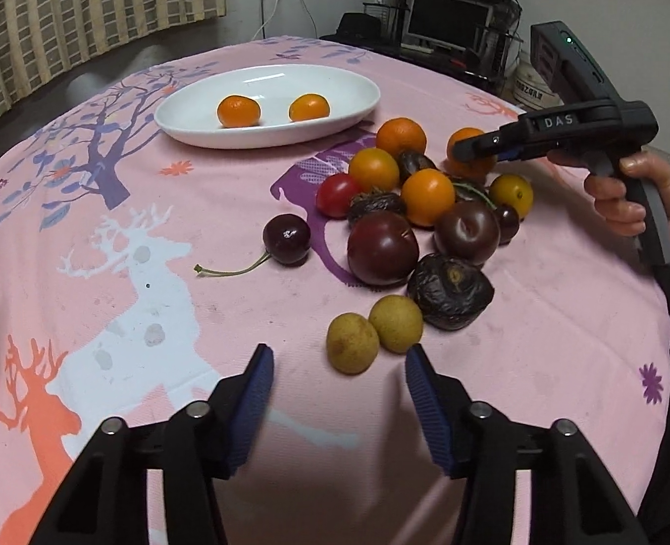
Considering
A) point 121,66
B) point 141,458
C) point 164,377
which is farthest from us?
point 121,66

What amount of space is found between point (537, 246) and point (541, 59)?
0.583 ft

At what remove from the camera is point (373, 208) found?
0.174 metres

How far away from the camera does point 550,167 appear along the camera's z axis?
0.285 metres

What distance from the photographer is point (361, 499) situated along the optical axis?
0.332 feet

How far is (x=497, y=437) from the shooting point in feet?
0.198

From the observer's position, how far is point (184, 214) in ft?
0.662

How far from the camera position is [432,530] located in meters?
0.090

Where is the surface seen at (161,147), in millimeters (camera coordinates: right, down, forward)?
(-186, -134, 268)

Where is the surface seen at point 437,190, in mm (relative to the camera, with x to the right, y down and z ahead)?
(65, -52, 181)

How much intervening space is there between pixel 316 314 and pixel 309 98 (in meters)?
0.213

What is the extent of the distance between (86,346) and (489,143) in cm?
30.3

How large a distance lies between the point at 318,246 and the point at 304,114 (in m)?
0.150

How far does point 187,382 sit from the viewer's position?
13.0cm

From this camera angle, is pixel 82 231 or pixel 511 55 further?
pixel 511 55

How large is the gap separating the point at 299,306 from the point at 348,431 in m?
0.070

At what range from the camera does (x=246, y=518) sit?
0.092 m

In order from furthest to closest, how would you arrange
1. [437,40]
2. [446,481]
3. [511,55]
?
1. [437,40]
2. [511,55]
3. [446,481]

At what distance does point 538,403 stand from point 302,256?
0.512 feet

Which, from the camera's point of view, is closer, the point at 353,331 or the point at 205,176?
the point at 353,331

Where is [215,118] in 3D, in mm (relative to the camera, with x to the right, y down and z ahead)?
(-139, -179, 303)

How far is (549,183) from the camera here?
260mm

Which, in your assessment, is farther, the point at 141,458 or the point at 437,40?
the point at 437,40
